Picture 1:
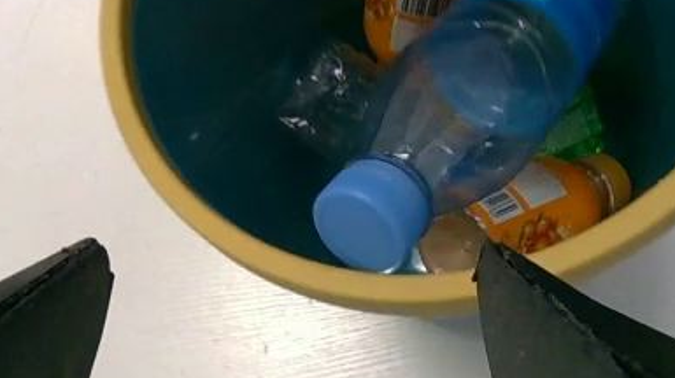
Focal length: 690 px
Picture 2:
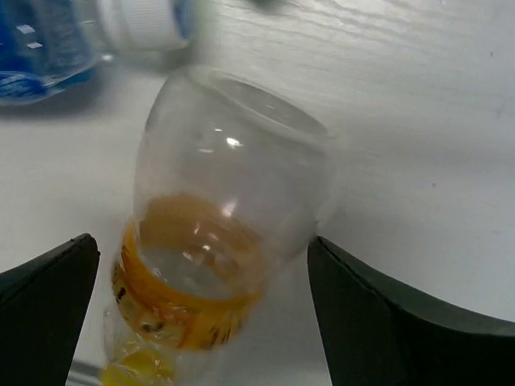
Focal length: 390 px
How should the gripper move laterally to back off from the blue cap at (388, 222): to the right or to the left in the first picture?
Left
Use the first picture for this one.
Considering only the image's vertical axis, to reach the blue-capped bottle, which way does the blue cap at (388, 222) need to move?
Up
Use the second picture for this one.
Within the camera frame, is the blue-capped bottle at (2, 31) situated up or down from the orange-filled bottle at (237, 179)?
Up
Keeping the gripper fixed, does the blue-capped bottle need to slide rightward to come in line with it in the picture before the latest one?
No
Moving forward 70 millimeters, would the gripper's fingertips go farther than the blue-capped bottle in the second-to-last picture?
No
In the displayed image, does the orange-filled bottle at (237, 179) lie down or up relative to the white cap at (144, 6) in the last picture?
Down
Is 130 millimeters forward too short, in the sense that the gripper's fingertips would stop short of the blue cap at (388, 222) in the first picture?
No
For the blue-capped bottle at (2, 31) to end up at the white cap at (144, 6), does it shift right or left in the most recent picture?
Right
